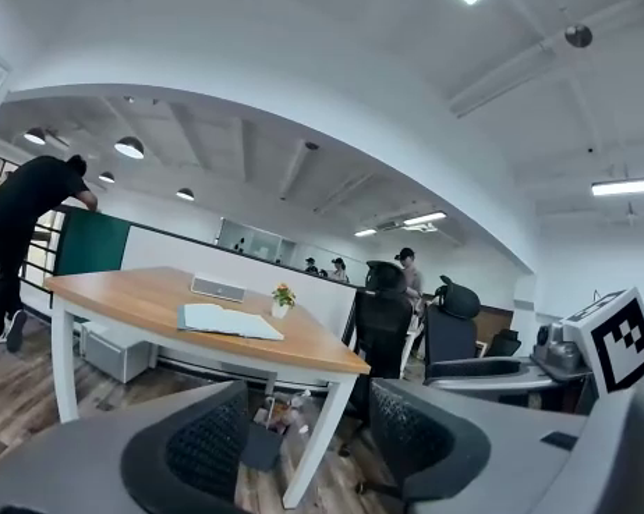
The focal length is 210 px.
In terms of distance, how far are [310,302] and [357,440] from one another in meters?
1.065

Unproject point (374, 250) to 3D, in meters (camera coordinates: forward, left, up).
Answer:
(6.600, -1.650, 0.234)

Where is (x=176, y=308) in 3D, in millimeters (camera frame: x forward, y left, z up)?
(569, 462, -155)

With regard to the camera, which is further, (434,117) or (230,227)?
(230,227)

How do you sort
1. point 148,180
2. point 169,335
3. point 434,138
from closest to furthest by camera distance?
point 169,335, point 434,138, point 148,180

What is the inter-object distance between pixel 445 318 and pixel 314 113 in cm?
187.3

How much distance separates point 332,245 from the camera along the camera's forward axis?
6564 millimetres

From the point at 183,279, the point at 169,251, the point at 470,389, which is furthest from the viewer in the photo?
the point at 169,251

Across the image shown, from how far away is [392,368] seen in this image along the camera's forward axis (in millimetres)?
1050

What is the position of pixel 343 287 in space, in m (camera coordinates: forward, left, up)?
(1.678, -0.175, -0.246)

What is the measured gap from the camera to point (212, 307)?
26.42 inches

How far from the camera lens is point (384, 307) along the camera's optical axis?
1.116 metres

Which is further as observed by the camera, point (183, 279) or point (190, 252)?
point (190, 252)

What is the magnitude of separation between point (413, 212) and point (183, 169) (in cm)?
634.8

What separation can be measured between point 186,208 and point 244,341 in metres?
6.240

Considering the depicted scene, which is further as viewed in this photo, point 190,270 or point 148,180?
point 148,180

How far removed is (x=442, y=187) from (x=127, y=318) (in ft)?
8.868

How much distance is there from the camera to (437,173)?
7.031ft

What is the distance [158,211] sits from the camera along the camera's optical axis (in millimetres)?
5001

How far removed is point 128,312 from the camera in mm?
401

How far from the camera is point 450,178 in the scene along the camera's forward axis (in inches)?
87.18

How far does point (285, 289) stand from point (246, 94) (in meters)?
1.727

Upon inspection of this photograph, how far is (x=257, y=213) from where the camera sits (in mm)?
6004
